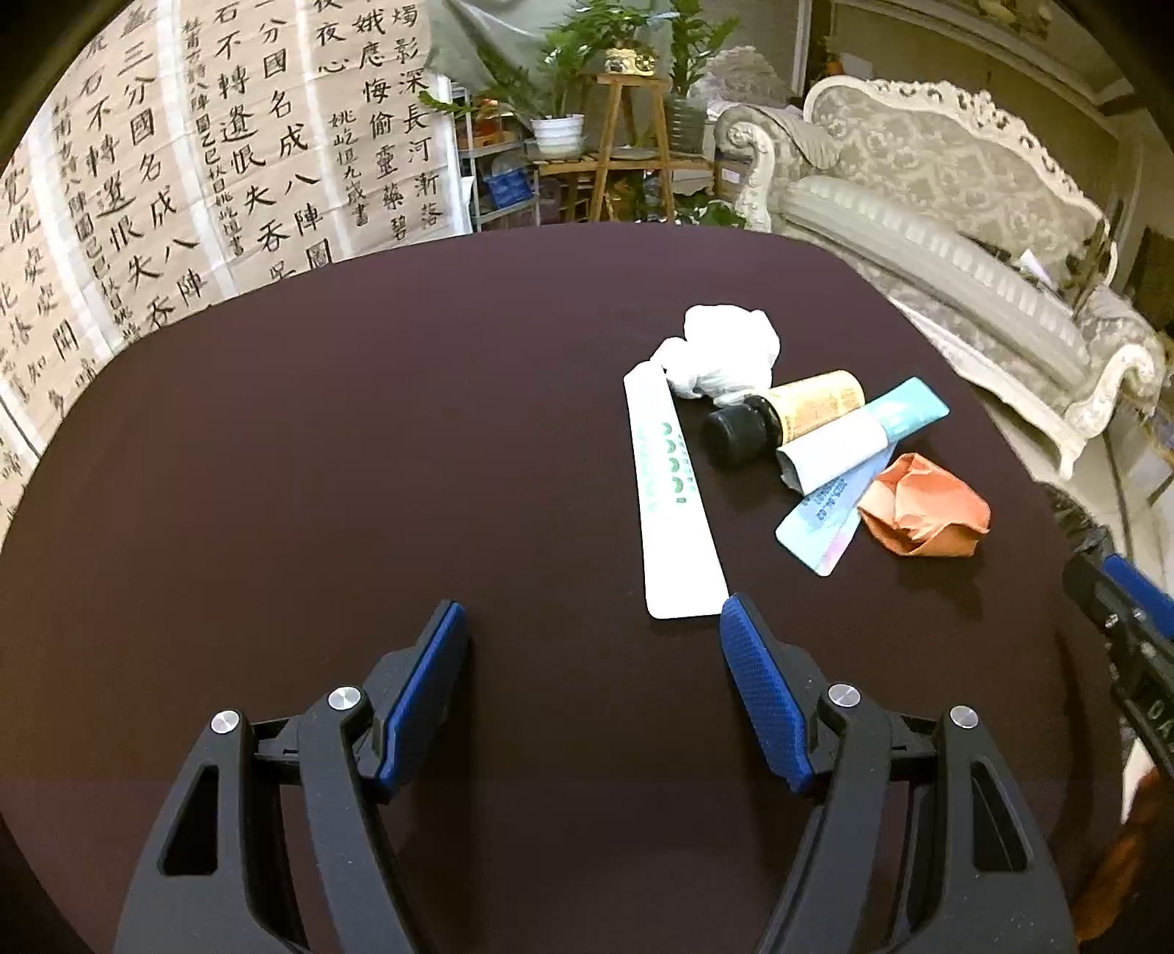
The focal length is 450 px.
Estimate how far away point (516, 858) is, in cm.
8.2
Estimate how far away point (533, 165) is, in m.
1.049
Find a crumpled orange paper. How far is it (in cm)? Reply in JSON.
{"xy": [924, 505], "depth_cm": 12.6}
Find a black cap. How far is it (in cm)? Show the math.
Pixel: (737, 434)
Edges: (724, 407), (746, 461)
Size in pixels = sqrt((746 - 724)^2 + (461 - 407)^2) = 58 px
Physical size ≈ 2.0 cm
Distance from the camera = focal length * physical size / size in pixels = 450 * 2.0 / 58 = 15.5 cm
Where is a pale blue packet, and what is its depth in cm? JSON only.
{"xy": [825, 525], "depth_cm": 13.8}
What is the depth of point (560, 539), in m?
0.138
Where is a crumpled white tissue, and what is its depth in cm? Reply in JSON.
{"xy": [723, 348], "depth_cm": 15.7}
